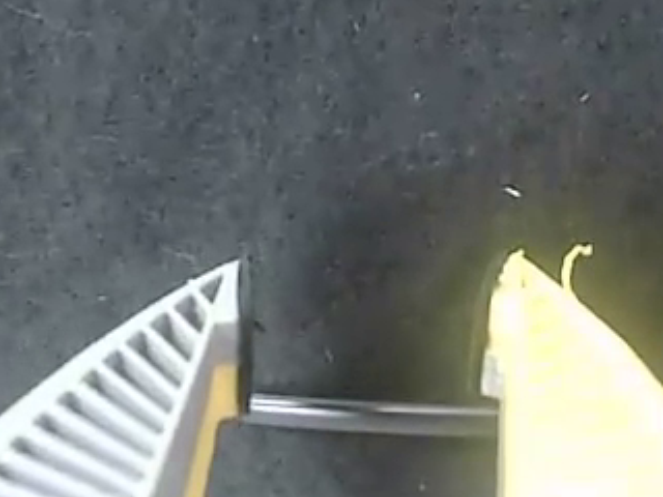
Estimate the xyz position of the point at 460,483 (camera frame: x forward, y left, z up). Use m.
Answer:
(0.136, -0.018, -0.033)

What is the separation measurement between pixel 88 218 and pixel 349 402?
0.05 meters

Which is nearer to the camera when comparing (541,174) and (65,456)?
(65,456)

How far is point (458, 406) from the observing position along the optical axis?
0.14 metres

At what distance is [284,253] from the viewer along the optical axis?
0.462 ft

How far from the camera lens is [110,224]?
0.478ft

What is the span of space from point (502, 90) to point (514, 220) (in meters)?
0.02

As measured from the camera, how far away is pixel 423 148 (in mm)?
137

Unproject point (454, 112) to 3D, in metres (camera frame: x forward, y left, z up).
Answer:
(0.137, -0.018, 0.020)

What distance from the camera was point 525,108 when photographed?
135 millimetres

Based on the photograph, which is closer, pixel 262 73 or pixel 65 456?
pixel 65 456

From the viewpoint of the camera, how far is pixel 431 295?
13.7 cm

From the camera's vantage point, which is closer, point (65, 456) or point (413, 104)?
point (65, 456)

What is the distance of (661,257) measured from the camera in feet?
0.43

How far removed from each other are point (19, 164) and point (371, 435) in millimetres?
68

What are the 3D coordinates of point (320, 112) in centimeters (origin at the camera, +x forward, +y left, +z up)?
(14.0, 0.2, 2.0)

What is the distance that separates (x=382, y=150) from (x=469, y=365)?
0.109ft

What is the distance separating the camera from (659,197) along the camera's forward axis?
0.13m

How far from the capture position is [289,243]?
0.462ft

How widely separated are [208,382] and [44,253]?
0.178 feet
